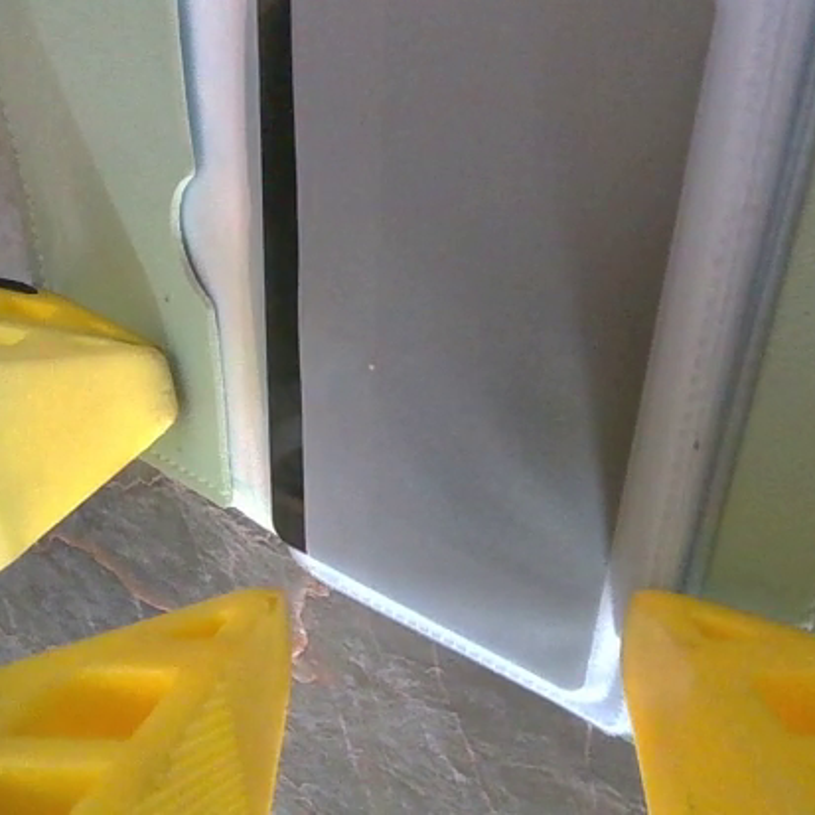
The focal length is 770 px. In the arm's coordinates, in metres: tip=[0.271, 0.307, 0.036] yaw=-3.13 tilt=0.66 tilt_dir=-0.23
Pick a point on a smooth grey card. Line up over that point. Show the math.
Smooth grey card: at (496, 109)
Going straight down, the gripper lands at: (505, 586)
Gap right in the picture: about 0.000 m
Gap up in the picture: about 0.060 m
Picture right, in the arm's axes = (cos(yaw), sin(yaw)) = (cos(-3.13), sin(-3.13)) = (-1.000, -0.012)
Picture up, in the arm's axes = (-sin(yaw), cos(yaw)) = (0.012, -1.000)
Move = gap right * picture right + gap up * picture up = 0.000 * (-1.000, -0.012) + 0.060 * (0.012, -1.000) = (0.001, -0.060) m
Goal = tip + move = (0.271, 0.307) + (0.001, -0.060) = (0.272, 0.247) m
Length of the move = sqrt(0.001^2 + (-0.060)^2) = 0.060 m
Lined up to begin with (within 0.02 m)? 0.060 >= 0.02, so no
